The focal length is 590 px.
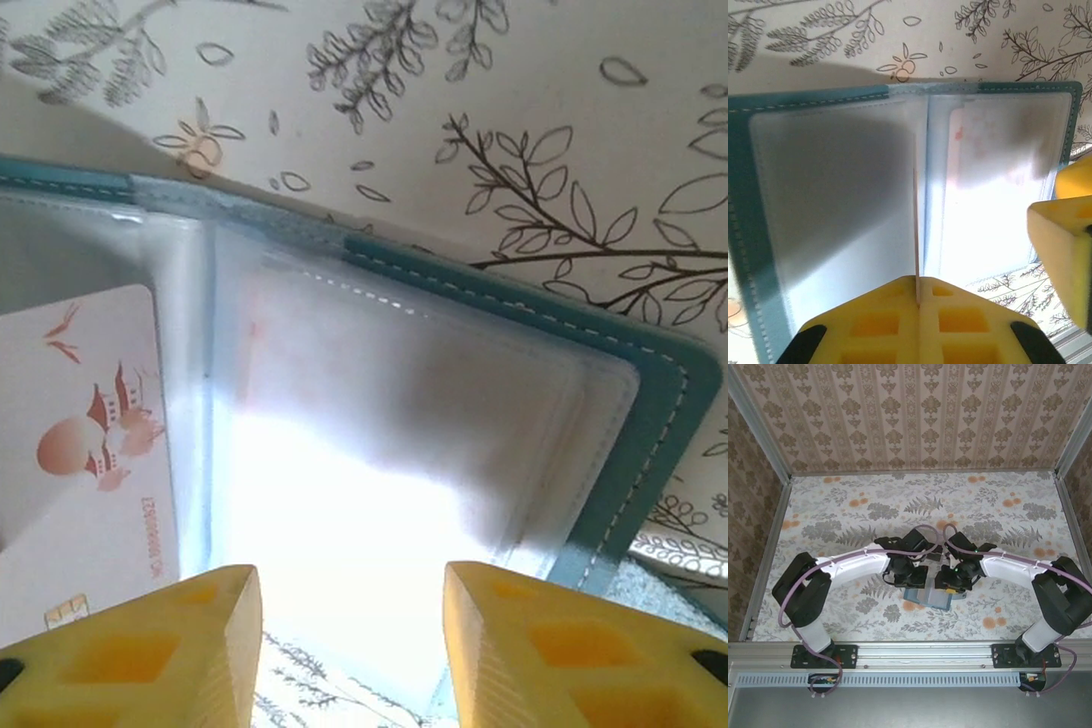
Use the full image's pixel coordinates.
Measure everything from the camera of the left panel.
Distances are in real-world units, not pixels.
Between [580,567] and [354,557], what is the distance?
44mm

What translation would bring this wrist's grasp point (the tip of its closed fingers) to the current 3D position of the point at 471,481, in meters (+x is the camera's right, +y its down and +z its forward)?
(0.020, -0.016, 0.007)

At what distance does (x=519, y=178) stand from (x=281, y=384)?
2.09 inches

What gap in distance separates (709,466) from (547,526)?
2.6cm

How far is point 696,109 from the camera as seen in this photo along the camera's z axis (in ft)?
0.233

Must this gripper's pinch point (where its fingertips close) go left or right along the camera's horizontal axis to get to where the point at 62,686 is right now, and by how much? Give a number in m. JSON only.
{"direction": "left", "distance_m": 0.029}

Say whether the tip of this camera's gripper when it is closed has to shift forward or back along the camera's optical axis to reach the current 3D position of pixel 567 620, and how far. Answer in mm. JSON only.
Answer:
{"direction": "back", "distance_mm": 22}

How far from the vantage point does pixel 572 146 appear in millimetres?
78

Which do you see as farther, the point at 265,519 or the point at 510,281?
the point at 265,519

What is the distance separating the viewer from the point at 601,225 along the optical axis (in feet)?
0.266

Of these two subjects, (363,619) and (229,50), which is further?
(363,619)

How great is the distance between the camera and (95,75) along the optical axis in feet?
0.347

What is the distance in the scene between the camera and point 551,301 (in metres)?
0.087

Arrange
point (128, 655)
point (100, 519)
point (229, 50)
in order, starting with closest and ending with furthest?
point (128, 655)
point (229, 50)
point (100, 519)

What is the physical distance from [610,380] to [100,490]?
3.67 inches

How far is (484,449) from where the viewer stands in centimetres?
9.7

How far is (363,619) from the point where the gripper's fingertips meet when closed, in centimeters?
4.2

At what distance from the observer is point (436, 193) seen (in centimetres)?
8.9

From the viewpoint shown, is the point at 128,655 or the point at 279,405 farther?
the point at 279,405

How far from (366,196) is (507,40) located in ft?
0.097

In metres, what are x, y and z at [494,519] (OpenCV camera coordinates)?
(0.022, 0.026, 0.101)

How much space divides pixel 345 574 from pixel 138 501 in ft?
0.149

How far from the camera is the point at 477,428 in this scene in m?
0.096

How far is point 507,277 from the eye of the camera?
0.090m

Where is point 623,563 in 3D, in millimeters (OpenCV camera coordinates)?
(44, 34, 102)

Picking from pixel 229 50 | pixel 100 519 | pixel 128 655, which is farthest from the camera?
pixel 100 519

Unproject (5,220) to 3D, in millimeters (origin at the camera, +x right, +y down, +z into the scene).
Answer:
(-64, -26, 103)
